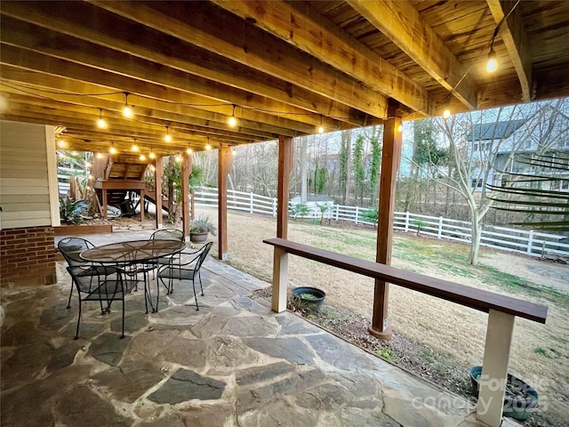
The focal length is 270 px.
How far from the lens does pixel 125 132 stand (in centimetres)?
424

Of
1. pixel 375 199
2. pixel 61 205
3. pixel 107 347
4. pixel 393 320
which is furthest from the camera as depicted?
pixel 375 199

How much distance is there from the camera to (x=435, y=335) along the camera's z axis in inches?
132

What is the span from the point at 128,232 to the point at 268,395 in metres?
6.61

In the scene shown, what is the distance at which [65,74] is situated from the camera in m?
2.08

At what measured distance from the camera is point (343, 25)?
172cm

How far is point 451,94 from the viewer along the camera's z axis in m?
2.59

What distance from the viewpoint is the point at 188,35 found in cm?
149

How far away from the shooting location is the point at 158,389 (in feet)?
6.49

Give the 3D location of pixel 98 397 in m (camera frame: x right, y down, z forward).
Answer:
(-1.29, 1.27, 1.88)

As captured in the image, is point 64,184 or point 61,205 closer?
point 61,205

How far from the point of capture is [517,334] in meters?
3.55

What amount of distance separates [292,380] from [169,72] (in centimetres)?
260

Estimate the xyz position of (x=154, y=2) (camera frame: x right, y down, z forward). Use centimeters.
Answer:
(-66, -108, 139)

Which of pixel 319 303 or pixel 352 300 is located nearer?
pixel 319 303

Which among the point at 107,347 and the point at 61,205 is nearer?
the point at 107,347

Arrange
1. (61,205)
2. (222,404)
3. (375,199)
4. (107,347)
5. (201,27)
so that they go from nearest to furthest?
(201,27) → (222,404) → (107,347) → (61,205) → (375,199)

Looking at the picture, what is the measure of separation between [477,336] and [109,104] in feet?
16.4

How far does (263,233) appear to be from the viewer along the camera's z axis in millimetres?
8844

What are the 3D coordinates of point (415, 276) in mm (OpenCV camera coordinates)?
(1057, 505, 2201)

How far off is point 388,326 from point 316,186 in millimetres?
10432

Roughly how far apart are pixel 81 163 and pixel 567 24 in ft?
55.7

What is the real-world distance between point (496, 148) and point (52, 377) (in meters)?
7.97
